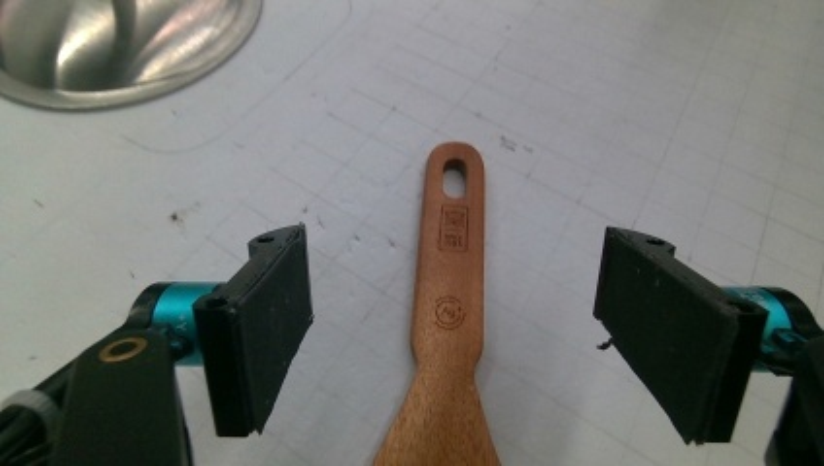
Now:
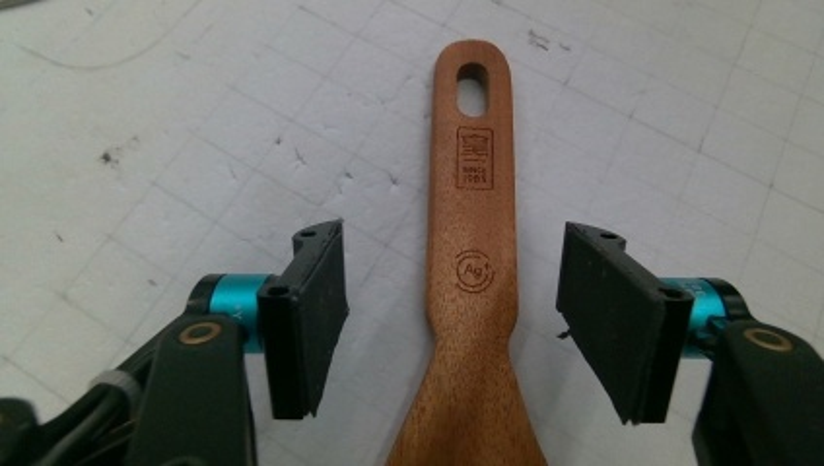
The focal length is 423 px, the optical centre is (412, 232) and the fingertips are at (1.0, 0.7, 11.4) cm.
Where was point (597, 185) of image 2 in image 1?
[551, 253]
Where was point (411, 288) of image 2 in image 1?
[400, 325]
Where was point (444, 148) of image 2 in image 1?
[430, 220]
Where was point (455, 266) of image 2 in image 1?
[435, 308]
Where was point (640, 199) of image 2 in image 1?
[585, 264]
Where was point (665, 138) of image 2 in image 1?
[605, 219]
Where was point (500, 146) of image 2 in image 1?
[474, 220]
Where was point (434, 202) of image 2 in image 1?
[421, 260]
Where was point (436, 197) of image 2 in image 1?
[422, 255]
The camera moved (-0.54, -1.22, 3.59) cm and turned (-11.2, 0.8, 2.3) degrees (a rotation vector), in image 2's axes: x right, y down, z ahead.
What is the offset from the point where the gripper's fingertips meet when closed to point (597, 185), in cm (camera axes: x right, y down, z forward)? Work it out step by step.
In image 1: (551, 253)
Lens distortion: small
With the camera's turn undone = (551, 253) rotated by (11.2, -0.8, -2.3) degrees = (545, 164)
Parallax in x = 545 - 597 = -52 px
Pixels from centre = 545 - 412 = 133 px
Depth = (focal length × move right - pixels from centre × move ahead) / parallax = (423 × (-0.54) - 133 × 3.59) / (-52) = (-228.42 - 477.47) / (-52) = -705.89 / (-52) = 13.6 cm
Right of the camera = (x - centre x) × depth / focal length = (597 - 412) × 13.6 / 423 = 5.9 cm
Down from the camera = (y - centre y) × depth / focal length = (185 - 232) × 13.6 / 423 = -1.5 cm
Offset = (right, down, depth) - fingertips = (5.9, -1.5, 13.6) - (1.0, 0.7, 11.4) = (4.9, -2.2, 2.2) cm
If I closed now, would that point be between the fingertips? no
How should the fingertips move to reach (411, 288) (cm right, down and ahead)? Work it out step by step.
In image 1: (400, 325)
Lens distortion: small
With the camera's turn undone = (400, 325) rotated by (11.2, -0.8, -2.3) degrees = (396, 241)
Parallax in y = 241 - 288 = -47 px
Pixels from centre = 241 - 232 = 9 px
Depth = (focal length × move down - pixels from centre × move ahead) / parallax = (423 × (-1.22) - 9 × 3.59) / (-47) = (-516.06 - 32.31) / (-47) = -548.37 / (-47) = 11.7 cm
Right of the camera = (x - centre x) × depth / focal length = (411 - 412) × 11.7 / 423 = 0.0 cm
Down from the camera = (y - centre y) × depth / focal length = (288 - 232) × 11.7 / 423 = 1.5 cm
Offset = (right, down, depth) - fingertips = (0.0, 1.5, 11.7) - (1.0, 0.7, 11.4) = (-1.0, 0.8, 0.3) cm
If I closed now, would that point be between the fingertips? yes
